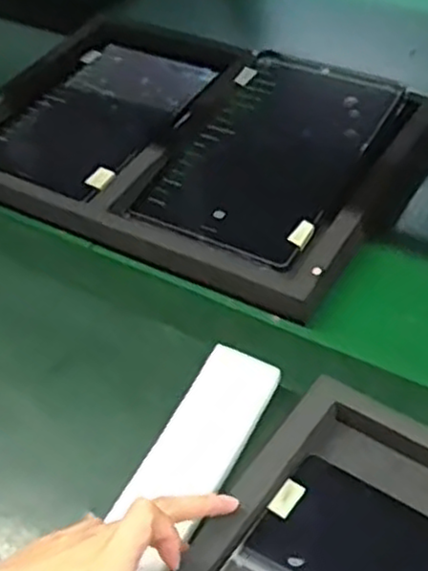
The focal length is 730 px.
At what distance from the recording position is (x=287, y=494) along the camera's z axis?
45.3 centimetres

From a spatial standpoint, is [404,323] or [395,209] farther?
[395,209]

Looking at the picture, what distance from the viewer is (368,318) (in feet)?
1.920

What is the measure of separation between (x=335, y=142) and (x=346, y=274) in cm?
14.0

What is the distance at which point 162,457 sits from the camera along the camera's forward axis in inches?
19.24

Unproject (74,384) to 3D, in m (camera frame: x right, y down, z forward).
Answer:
(-0.106, 0.076, 0.561)

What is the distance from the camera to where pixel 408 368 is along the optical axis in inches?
21.52

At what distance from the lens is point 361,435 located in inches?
18.68

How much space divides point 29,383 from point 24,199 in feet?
0.619

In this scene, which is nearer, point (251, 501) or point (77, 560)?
point (77, 560)

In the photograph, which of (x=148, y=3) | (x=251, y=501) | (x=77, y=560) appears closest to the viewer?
(x=77, y=560)

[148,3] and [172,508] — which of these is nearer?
[172,508]

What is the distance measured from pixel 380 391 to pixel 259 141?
292 millimetres

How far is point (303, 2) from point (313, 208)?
1.363 ft

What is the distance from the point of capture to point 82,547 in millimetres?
368

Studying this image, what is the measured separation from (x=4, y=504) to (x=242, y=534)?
0.562ft

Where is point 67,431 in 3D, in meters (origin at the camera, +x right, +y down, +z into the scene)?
(-0.107, 0.108, 0.534)

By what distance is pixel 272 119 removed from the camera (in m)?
0.728

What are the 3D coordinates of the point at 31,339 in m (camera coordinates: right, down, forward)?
(-0.145, 0.043, 0.586)

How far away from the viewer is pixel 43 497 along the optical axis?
496 mm

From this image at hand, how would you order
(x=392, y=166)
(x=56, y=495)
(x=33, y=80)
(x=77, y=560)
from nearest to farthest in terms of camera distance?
(x=77, y=560) → (x=56, y=495) → (x=392, y=166) → (x=33, y=80)

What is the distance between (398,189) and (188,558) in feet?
1.314

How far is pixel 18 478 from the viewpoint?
509mm
